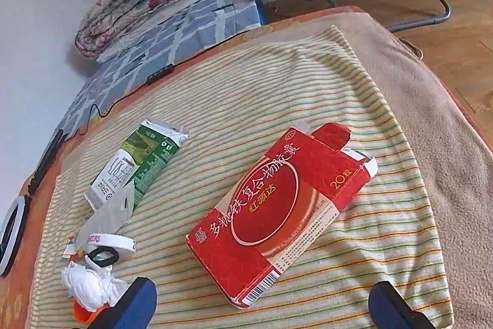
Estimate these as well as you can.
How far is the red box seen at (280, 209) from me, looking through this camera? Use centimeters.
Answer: approximately 19.6 cm
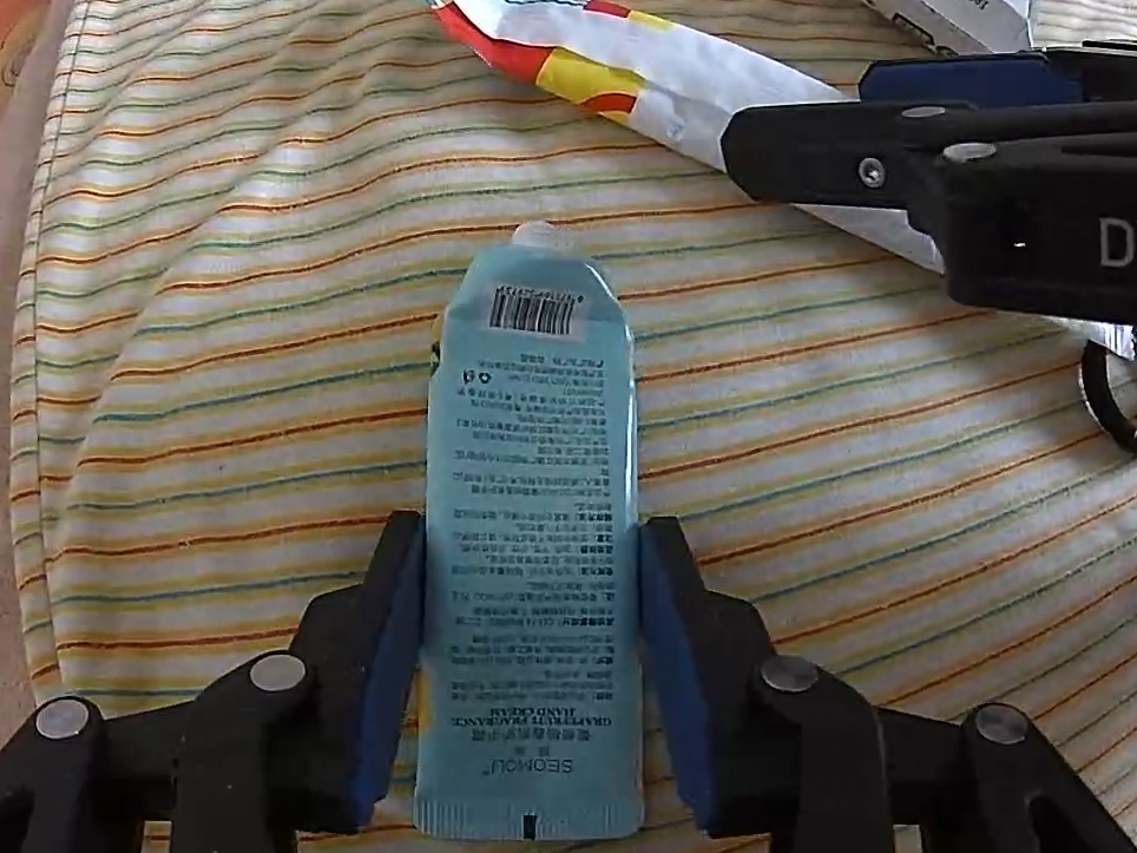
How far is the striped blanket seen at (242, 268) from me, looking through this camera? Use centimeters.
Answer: approximately 14.7 cm
